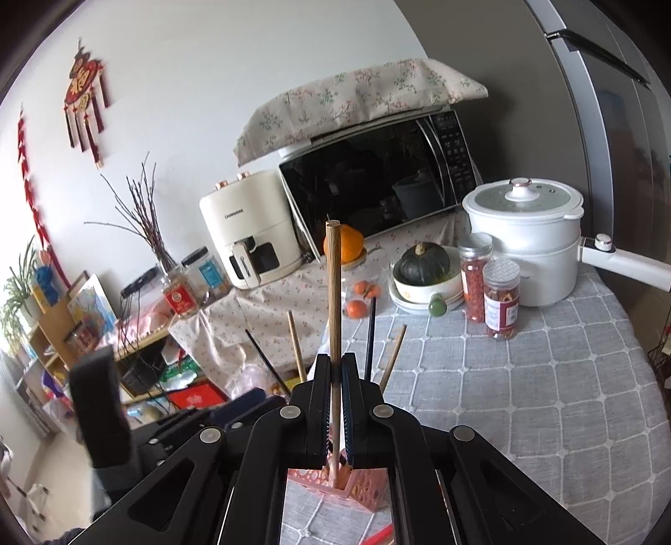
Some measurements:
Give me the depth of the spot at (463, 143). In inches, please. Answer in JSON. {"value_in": 20.6}
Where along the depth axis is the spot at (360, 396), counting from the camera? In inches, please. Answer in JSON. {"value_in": 3.3}
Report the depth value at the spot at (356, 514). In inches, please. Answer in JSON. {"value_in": 7.8}
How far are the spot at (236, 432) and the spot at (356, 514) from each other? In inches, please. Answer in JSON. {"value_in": 10.4}
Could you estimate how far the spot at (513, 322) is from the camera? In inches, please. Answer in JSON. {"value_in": 12.6}
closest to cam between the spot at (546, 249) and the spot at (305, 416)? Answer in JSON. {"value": "spot at (305, 416)"}
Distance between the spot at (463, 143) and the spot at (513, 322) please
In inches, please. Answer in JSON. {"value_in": 17.5}
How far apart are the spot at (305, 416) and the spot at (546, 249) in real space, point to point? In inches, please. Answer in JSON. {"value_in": 15.7}
